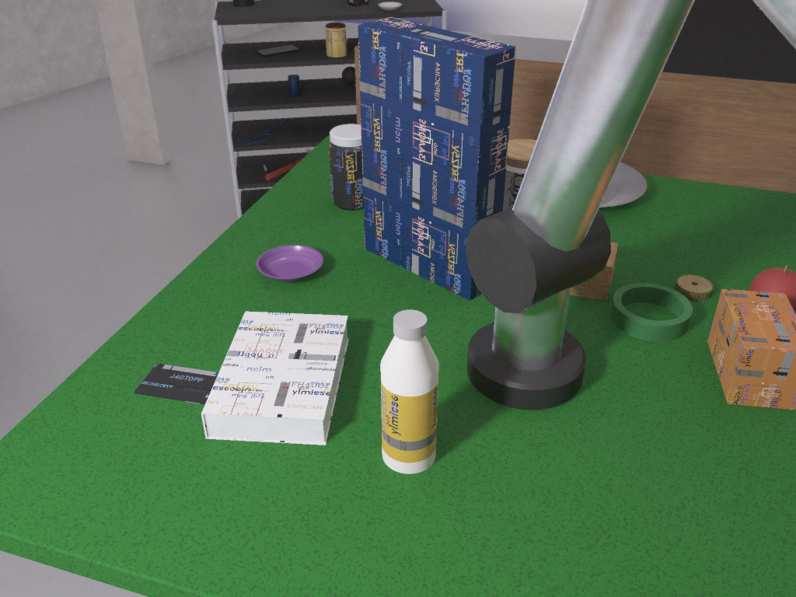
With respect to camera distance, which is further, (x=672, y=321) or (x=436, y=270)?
(x=436, y=270)

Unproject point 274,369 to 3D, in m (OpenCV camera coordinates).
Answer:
(-0.133, 0.077, 0.830)

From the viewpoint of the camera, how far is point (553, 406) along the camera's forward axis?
0.825 metres

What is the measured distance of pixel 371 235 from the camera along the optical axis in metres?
1.092

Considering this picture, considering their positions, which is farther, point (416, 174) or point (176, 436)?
point (416, 174)

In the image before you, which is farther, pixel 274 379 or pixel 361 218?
pixel 361 218

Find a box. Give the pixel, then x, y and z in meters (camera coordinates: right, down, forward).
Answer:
[755,348], at (0.367, 0.052, 0.791)

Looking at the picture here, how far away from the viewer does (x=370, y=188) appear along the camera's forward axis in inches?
41.44

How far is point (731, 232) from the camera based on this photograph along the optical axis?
3.801ft

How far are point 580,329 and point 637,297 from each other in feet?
0.337

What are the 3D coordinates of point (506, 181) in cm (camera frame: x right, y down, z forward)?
(15.4, -16.7, 109.6)

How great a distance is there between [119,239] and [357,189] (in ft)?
6.648

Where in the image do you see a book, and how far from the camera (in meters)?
(278, 379), 0.816 meters

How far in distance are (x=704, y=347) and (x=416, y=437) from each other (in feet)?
1.331

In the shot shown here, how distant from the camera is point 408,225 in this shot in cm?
102.8

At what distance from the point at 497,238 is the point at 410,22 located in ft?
1.168

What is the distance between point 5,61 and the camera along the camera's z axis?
13.461 ft

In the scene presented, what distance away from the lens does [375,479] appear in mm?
744

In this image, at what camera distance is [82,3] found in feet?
14.275
